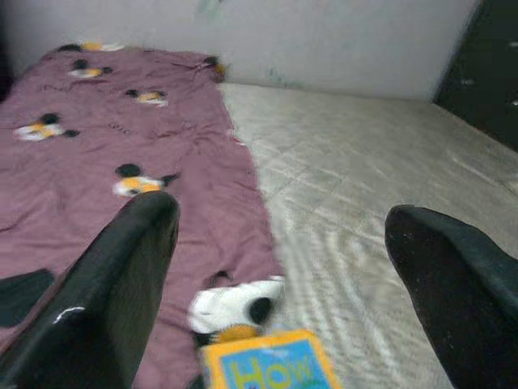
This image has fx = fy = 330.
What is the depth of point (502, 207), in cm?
91.0
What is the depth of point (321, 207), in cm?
75.5
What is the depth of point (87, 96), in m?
0.95
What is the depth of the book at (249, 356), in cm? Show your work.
Actual span: about 17.3 cm
Edges: (201, 356), (327, 356)
Span in the image = 327 - 201 = 126 px
Depth = focal length * actual span / span in the image = 330 * 17.3 / 126 = 45.3 cm
